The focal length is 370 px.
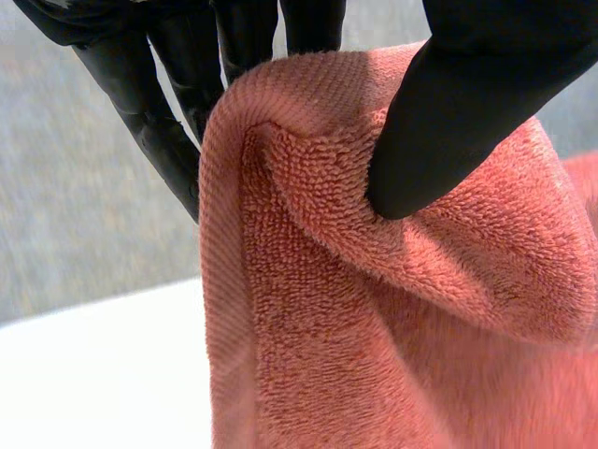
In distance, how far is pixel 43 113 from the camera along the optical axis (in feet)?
1.836

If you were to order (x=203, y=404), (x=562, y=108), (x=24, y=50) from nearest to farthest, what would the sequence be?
(x=203, y=404) → (x=24, y=50) → (x=562, y=108)

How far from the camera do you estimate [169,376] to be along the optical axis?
1.493 ft

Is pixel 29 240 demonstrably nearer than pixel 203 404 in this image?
No

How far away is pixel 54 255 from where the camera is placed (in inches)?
24.64

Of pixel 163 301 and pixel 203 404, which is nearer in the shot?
pixel 203 404

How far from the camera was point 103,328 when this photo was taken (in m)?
0.580

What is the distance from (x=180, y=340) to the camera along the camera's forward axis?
0.529 metres

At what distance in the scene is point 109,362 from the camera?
1.616 ft

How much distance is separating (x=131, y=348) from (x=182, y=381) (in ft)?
0.411

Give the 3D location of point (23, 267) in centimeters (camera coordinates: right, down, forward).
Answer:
(-46.6, 6.8, 61.4)

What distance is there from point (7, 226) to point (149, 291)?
0.821 ft

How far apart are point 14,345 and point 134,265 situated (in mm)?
210

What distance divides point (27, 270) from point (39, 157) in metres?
0.196

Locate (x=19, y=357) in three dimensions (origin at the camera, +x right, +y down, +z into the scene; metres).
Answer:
(-0.404, 0.187, 0.523)

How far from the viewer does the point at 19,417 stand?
1.336 ft

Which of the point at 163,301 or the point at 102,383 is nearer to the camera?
the point at 102,383

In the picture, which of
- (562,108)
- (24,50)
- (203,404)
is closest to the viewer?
(203,404)

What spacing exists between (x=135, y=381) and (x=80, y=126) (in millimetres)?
404

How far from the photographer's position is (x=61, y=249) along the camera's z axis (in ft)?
2.058

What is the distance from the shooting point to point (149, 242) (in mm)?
678

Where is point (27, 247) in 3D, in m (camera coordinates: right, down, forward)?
(-0.455, 0.033, 0.607)

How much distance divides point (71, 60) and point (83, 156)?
0.145m
